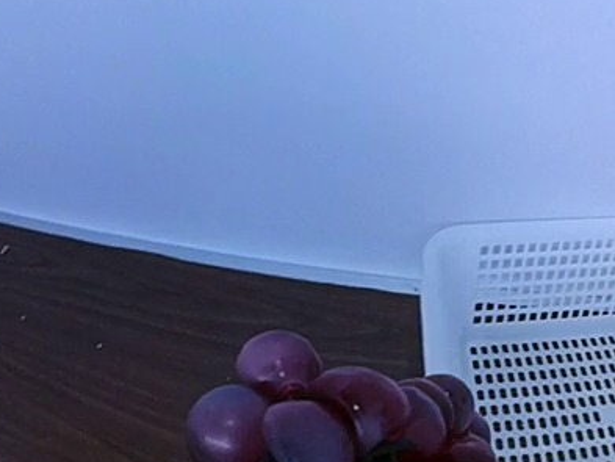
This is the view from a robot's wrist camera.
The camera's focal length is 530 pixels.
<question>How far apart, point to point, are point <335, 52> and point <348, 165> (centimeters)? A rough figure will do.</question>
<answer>11cm</answer>
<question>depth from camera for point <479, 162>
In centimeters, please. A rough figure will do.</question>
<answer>44cm</answer>
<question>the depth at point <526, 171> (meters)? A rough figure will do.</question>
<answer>0.43m</answer>
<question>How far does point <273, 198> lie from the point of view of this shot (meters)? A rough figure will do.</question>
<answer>0.52m</answer>
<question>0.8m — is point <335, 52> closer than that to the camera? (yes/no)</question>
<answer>yes</answer>
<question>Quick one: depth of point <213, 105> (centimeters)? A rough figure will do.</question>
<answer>47cm</answer>
